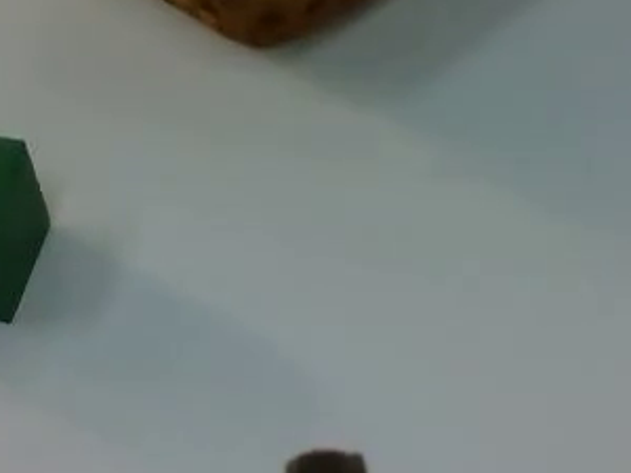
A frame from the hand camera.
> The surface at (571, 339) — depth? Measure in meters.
0.460 m
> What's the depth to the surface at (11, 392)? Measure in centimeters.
45.4 cm
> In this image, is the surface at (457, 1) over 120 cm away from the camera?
no
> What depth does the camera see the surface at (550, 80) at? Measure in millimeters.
541 mm
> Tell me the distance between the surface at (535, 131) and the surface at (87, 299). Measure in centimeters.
19.3 cm
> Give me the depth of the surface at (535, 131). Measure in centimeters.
52.4 cm
